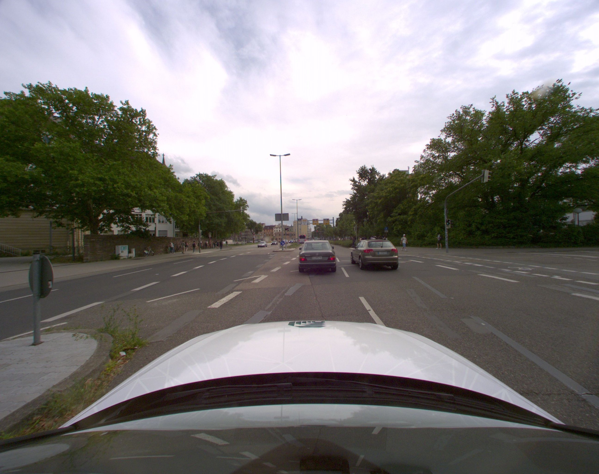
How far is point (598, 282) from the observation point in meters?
7.30

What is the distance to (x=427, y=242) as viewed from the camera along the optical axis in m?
27.5

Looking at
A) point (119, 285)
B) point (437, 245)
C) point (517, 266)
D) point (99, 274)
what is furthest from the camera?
point (437, 245)

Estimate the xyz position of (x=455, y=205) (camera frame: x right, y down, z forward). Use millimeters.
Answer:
(18795, -3662, 27738)

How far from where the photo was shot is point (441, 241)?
2485cm

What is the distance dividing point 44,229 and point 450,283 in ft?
146

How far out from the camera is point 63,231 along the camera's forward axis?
30.3 m

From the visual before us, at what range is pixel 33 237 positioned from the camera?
1131 inches

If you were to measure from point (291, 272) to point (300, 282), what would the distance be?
247 centimetres

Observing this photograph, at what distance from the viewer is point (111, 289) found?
776cm

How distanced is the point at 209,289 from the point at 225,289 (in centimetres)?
52

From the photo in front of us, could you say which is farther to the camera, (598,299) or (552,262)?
(552,262)

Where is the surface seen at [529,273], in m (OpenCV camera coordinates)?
(8.98, 1.50, 8.92)

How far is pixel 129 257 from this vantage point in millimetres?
22748

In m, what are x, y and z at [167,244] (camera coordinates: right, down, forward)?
(-19.00, 1.25, 31.28)

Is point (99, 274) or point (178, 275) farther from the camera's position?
point (99, 274)

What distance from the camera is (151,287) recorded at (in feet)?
25.2

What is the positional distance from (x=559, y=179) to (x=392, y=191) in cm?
1685

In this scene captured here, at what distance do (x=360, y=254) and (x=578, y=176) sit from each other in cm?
2733

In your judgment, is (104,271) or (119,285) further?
(104,271)

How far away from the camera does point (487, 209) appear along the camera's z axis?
2724 cm

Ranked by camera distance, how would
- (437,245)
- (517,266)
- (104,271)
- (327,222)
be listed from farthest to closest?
(327,222), (437,245), (104,271), (517,266)

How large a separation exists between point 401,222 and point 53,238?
4803cm
